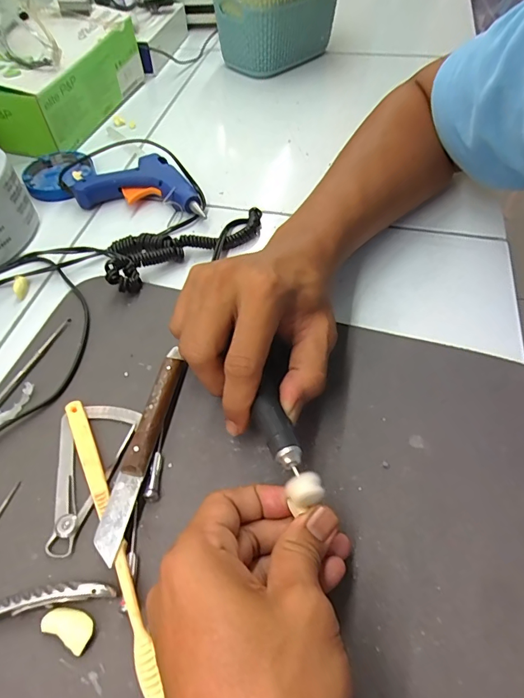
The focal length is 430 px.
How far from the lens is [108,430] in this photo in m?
0.291

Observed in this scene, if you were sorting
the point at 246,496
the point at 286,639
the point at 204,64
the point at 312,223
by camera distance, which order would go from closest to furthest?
the point at 286,639
the point at 246,496
the point at 312,223
the point at 204,64

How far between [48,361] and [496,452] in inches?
12.55

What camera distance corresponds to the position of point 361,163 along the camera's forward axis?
1.239 feet

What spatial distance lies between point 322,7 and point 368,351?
55.5 cm

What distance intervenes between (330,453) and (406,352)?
10.5 cm

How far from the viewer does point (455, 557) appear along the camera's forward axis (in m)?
0.249

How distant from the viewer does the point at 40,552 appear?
0.243 metres

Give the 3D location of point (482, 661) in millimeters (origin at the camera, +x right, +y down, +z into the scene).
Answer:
(108, 155, 221)

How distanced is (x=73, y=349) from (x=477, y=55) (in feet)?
1.273

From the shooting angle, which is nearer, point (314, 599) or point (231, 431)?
point (314, 599)

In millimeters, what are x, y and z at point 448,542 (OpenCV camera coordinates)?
(105, 110, 254)

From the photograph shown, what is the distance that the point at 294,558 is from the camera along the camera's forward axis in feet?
0.674

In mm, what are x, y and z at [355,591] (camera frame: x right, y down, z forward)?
(49, 132, 237)

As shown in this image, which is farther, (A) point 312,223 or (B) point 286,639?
(A) point 312,223

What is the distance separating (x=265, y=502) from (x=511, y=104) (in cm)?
31.9

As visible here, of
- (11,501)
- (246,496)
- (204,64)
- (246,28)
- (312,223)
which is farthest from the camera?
(204,64)

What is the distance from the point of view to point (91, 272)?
15.27 inches

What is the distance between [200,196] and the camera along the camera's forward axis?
437 millimetres

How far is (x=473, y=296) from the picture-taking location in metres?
0.374

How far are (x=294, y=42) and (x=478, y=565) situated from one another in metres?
0.667

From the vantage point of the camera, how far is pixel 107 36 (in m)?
0.532

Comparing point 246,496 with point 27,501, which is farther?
point 27,501
